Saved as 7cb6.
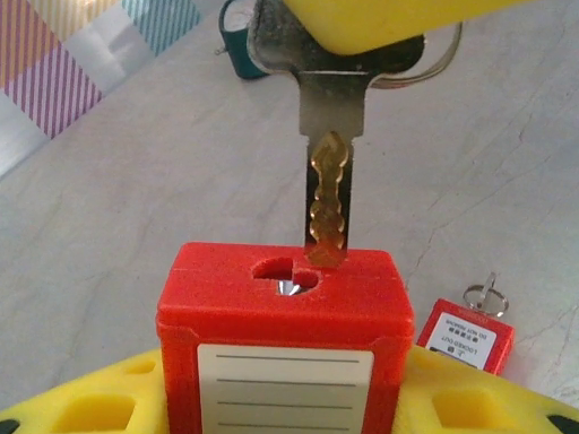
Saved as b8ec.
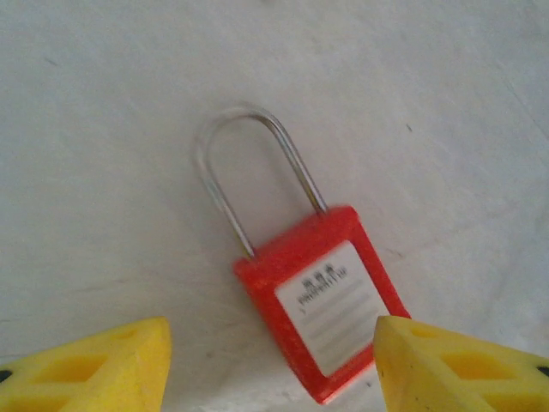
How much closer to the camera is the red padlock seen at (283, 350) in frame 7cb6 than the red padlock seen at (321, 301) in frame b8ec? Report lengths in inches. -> 1.2in.
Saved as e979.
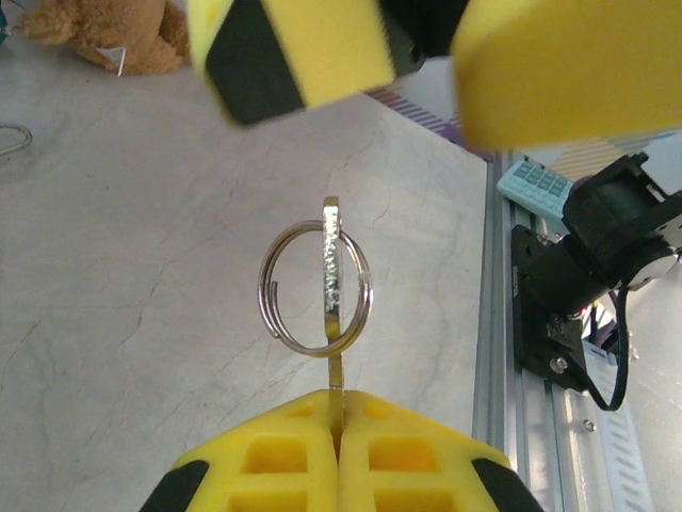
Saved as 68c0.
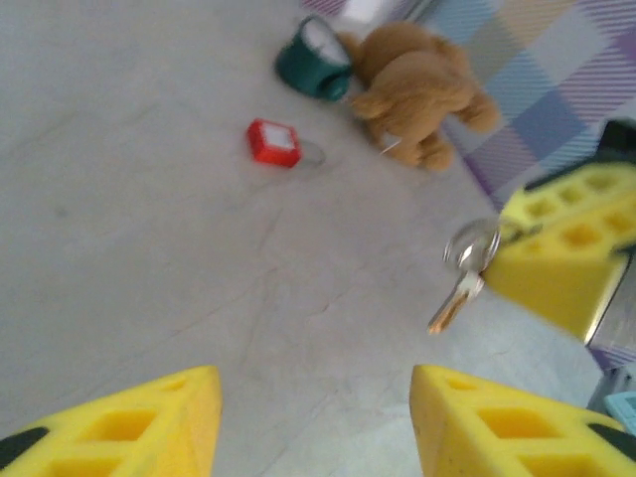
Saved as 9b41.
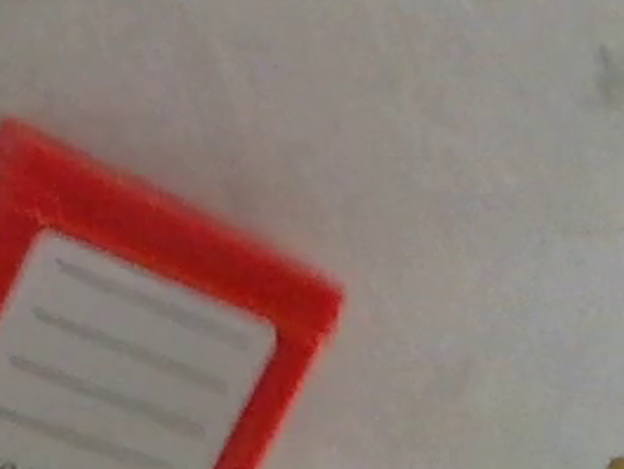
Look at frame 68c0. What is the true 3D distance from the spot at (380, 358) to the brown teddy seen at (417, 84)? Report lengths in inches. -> 12.4in.
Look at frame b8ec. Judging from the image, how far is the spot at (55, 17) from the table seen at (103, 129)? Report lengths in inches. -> 1.3in.
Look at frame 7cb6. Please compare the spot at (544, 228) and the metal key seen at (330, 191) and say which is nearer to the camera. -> The metal key seen at (330, 191).
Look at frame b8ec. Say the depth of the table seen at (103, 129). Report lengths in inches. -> 3.9in.
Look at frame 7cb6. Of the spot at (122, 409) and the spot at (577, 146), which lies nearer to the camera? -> The spot at (122, 409).
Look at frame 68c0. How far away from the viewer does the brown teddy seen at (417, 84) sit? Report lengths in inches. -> 17.9in.
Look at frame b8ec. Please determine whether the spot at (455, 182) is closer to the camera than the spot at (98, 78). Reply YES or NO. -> NO.
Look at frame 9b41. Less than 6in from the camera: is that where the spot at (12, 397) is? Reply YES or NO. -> YES.
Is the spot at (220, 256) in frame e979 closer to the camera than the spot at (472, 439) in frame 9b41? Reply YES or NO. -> NO.
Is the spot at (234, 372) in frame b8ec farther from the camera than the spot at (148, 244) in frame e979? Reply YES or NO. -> NO.
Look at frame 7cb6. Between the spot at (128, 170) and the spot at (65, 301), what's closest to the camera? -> The spot at (65, 301).
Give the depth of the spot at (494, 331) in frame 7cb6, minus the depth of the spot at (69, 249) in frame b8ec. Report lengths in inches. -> 4.8in.
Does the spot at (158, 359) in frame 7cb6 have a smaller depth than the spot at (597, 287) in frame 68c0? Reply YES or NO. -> YES.
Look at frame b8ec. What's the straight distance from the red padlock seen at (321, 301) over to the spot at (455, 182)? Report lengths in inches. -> 3.1in.
